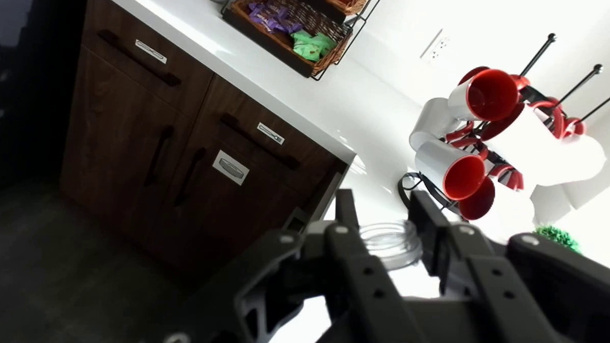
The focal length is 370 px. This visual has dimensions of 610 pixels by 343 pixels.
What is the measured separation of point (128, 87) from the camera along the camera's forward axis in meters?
1.012

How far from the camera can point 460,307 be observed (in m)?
0.093

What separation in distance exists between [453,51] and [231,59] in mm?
794

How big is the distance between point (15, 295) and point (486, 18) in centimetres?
169.4

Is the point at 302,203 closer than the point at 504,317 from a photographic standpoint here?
No

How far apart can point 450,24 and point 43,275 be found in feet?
5.103

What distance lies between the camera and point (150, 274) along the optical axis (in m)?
1.361

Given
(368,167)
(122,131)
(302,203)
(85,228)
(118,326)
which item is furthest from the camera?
(85,228)

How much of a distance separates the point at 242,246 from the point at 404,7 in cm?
96.1

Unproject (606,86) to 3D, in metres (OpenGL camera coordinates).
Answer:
(0.964, 0.271, -1.177)

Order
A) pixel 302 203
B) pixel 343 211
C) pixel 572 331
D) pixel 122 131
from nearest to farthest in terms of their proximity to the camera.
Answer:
pixel 572 331
pixel 343 211
pixel 302 203
pixel 122 131

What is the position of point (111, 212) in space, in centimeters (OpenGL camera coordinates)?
(-67.2, -14.3, -130.9)

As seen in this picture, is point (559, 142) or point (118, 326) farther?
point (118, 326)

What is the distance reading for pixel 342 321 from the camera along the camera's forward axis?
0.089 meters

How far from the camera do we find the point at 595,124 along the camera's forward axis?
1.184 m

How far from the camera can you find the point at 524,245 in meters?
0.117

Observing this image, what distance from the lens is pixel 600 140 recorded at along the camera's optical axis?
1.120 m

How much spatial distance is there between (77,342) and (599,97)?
1799 mm

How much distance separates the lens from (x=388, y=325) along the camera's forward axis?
0.247 ft

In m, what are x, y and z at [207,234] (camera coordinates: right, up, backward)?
(-0.309, -0.201, -1.193)

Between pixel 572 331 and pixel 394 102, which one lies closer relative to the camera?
pixel 572 331

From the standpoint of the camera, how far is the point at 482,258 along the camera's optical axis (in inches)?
4.04

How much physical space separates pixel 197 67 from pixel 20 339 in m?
0.915
